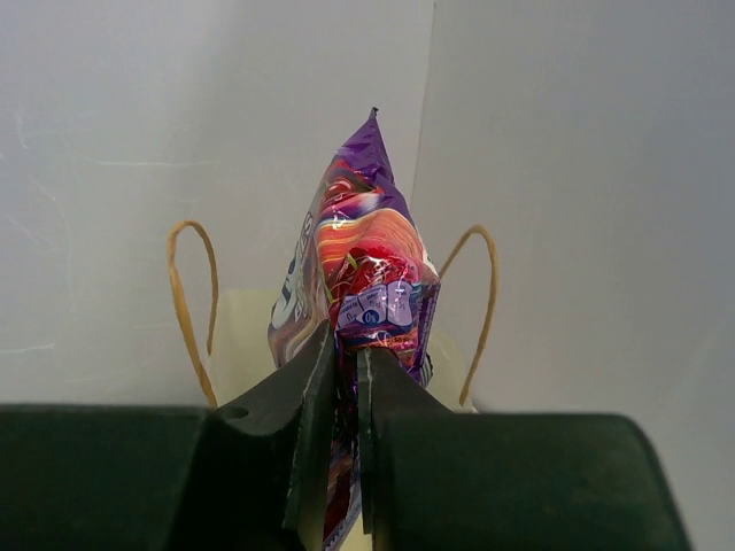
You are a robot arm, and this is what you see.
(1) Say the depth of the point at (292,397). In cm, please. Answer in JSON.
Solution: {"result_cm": 8.3}
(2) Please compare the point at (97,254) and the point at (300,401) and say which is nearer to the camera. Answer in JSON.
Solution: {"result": "point at (300,401)"}
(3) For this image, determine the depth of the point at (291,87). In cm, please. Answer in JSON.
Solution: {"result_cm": 47.8}
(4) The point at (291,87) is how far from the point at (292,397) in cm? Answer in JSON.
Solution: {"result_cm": 46.2}
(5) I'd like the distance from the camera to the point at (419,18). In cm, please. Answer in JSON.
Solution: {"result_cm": 51.6}
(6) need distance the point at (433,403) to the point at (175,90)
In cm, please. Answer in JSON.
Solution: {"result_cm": 44.2}
